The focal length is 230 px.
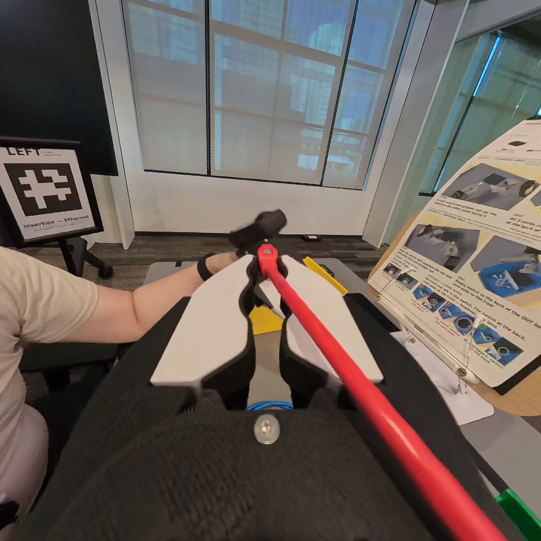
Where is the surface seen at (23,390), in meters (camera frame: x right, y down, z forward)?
(-0.382, 0.186, 0.351)

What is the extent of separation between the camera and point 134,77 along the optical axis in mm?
2196

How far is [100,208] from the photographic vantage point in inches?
92.01

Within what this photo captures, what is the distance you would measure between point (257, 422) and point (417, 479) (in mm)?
32

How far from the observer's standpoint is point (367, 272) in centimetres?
263.2

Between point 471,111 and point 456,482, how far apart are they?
16.439ft

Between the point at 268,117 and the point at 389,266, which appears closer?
the point at 389,266

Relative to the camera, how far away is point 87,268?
6.606ft

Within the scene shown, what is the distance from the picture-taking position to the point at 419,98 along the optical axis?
8.996 feet

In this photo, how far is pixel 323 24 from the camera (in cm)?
240.6

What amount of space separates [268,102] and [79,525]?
3237 millimetres

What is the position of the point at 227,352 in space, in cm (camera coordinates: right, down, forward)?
(-1.4, 2.6, 7.2)

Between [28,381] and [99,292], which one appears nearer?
[99,292]

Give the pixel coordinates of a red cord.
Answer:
(348, 361)

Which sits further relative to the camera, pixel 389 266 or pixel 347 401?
pixel 389 266

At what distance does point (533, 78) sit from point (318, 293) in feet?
19.06

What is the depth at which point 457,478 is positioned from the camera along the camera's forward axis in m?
0.05

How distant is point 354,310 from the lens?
0.289 feet
